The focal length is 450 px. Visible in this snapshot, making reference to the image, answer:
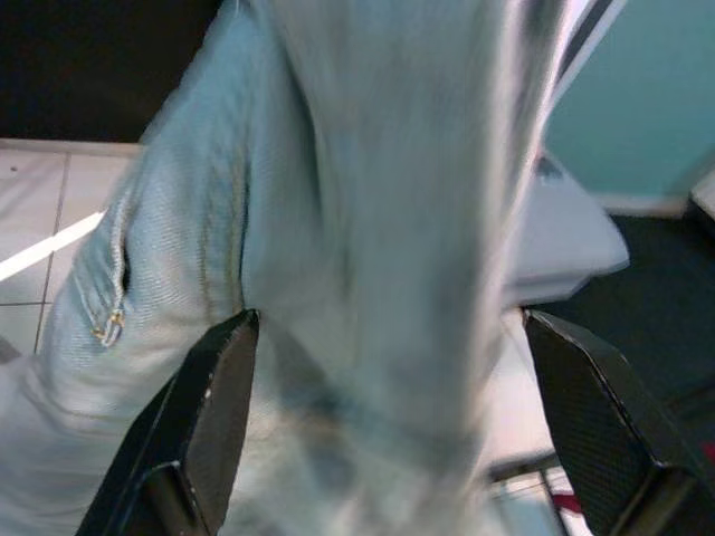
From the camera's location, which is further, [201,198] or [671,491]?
[201,198]

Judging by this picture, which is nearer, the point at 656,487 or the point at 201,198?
the point at 656,487

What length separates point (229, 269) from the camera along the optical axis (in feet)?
0.38

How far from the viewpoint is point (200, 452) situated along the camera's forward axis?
0.239 feet

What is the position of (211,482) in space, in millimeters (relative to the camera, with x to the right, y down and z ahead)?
(-25, 38, 77)

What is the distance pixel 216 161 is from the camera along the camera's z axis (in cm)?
11.1

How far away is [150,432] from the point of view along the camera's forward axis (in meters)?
0.07

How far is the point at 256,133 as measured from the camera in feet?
0.36

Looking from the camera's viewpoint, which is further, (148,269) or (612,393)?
(148,269)

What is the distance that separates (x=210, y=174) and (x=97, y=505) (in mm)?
72

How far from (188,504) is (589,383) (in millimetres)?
73

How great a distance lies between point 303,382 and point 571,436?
0.07 meters

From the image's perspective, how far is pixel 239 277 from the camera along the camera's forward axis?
11.5cm

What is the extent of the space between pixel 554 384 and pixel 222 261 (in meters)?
0.08

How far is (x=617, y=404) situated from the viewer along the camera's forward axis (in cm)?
7.7

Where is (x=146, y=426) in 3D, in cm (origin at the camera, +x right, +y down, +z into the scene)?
(-3.4, 2.7, 7.2)

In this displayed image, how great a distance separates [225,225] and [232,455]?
53mm

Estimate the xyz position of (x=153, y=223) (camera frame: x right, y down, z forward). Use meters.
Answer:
(-0.051, -0.009, 0.114)

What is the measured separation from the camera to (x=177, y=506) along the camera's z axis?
7.2cm

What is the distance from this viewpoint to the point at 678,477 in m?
0.07
